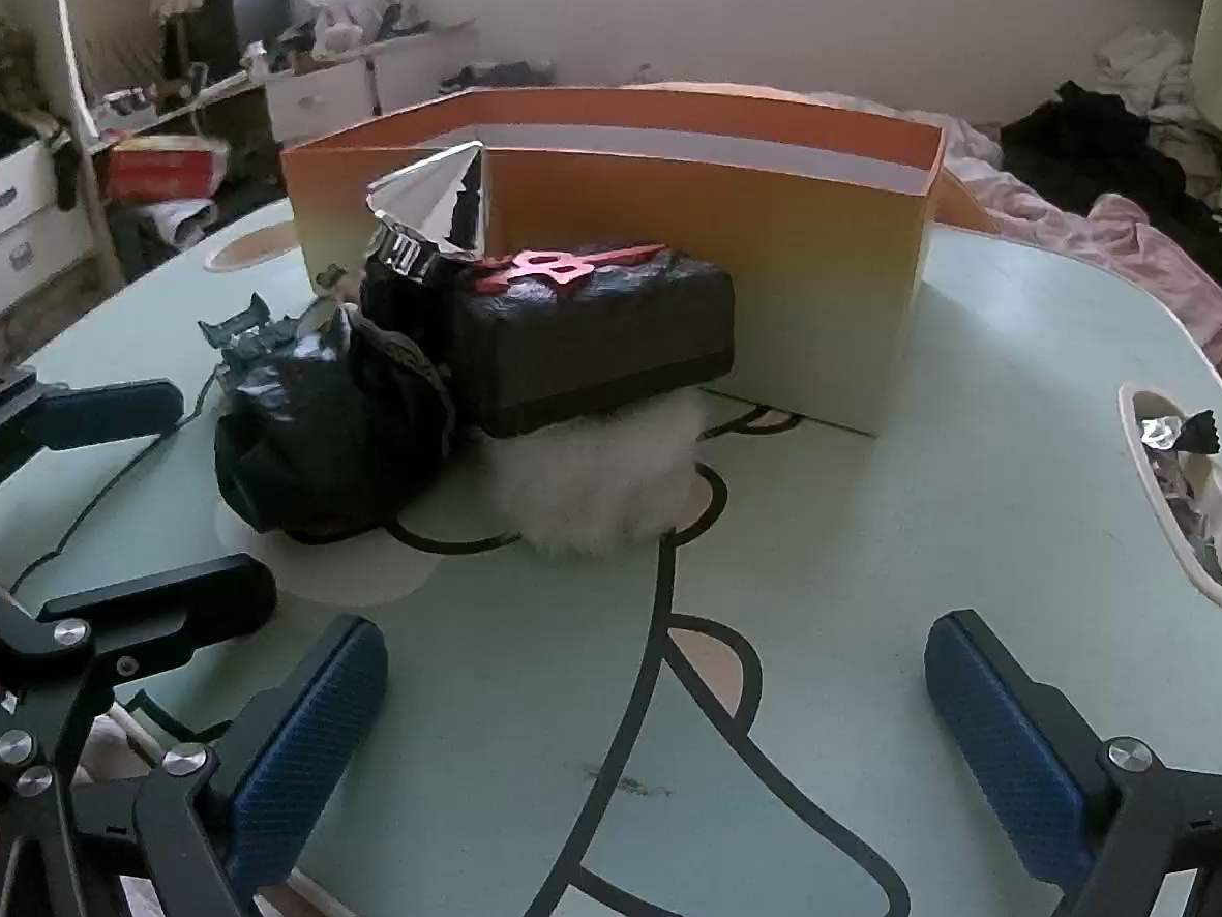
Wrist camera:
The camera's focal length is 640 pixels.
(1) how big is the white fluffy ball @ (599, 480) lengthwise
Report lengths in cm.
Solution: 4.3 centimeters.
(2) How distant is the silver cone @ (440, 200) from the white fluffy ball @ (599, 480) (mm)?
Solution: 67 millimeters.
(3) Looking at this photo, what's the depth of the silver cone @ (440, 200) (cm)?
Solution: 12.1 centimeters.
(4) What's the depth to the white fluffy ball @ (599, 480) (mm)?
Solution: 123 millimeters.
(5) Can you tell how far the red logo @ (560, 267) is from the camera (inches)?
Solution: 5.1 inches.
